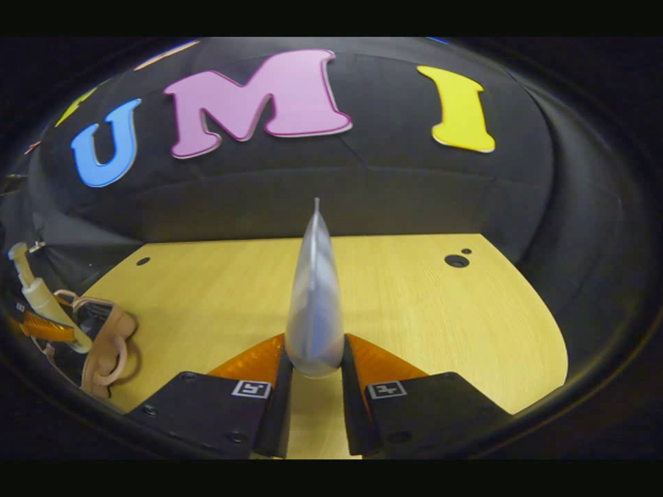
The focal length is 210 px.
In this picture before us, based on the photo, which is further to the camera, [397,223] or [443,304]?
[397,223]

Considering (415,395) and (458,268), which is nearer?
(415,395)

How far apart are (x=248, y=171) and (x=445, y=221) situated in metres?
0.50

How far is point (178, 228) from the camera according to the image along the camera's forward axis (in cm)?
47.6

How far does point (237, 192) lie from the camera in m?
0.42

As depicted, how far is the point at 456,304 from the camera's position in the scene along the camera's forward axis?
280 millimetres

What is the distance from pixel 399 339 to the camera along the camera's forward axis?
0.24m

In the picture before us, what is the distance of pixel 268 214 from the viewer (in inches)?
18.55

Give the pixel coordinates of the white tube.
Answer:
(314, 304)

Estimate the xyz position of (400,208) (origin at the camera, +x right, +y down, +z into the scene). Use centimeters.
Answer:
(16.6, -11.1, 47.1)

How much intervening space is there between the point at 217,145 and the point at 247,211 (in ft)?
0.67

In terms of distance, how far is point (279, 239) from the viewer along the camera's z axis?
0.51m

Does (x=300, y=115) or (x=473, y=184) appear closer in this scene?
(x=300, y=115)

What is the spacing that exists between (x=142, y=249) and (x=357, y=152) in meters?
0.75

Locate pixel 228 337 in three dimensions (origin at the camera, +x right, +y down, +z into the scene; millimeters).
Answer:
(-141, 138, 238)

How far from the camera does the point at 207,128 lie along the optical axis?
0.952 ft

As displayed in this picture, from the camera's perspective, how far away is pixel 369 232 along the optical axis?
0.52 metres

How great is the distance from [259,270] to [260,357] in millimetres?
305
